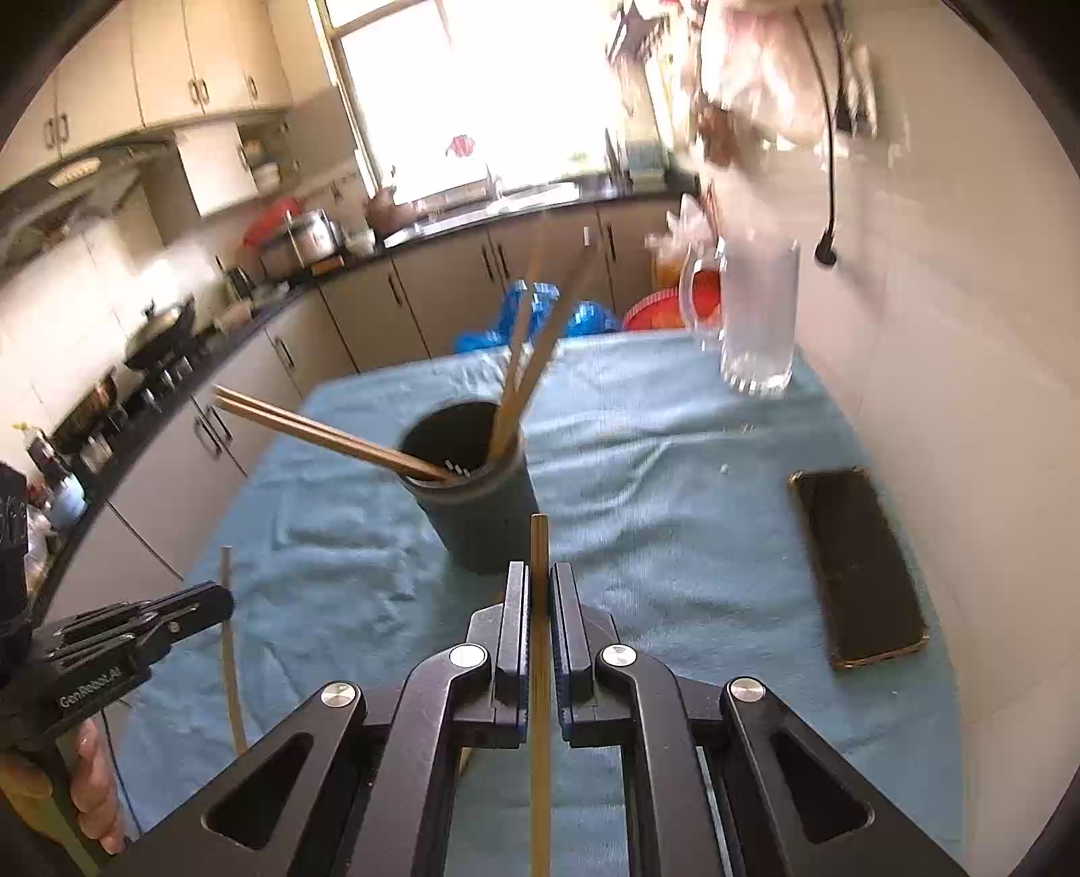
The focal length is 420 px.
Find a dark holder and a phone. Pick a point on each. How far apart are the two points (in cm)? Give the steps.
Dark holder: pixel (481, 513), depth: about 24.7 cm
Phone: pixel (864, 579), depth: about 20.3 cm
Difference across the image: about 25.7 cm
Depth difference = 24.7 - 20.3 = 4.4 cm
Total distance = sqrt(difference across the image^2 + depth difference^2) = sqrt(25.7^2 + 4.4^2) = 26.1 cm
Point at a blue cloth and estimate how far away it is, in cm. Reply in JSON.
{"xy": [658, 470], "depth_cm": 33.1}
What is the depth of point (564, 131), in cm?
137.3
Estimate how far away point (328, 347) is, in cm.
145.8
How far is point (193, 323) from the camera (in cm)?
97.2
